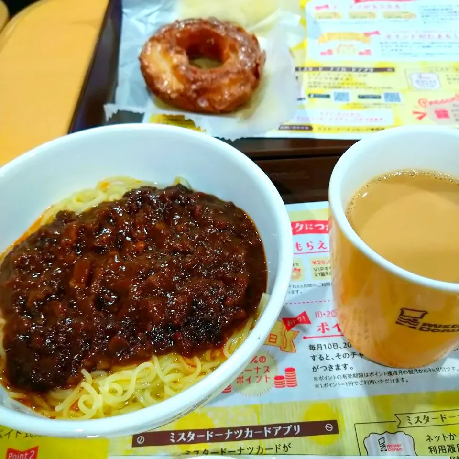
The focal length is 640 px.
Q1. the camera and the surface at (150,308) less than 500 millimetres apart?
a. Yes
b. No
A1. a

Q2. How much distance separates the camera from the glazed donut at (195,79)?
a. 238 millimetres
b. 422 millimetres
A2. b

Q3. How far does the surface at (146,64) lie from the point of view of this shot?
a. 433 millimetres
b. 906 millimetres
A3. a

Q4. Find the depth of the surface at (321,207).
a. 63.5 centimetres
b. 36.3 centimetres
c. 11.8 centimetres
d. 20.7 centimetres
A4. b

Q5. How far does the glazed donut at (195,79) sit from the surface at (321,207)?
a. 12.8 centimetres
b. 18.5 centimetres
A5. a

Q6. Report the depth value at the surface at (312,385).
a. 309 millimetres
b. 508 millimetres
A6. a

